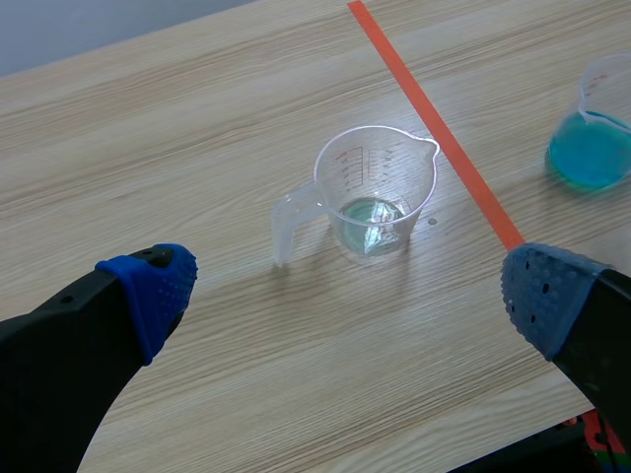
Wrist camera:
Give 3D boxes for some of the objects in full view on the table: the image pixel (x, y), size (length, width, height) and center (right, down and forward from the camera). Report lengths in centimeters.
1. clear plastic measuring cup: [373, 184], [13.7, 8.2, 8.5], [2.8, -3.5, 34.1] cm

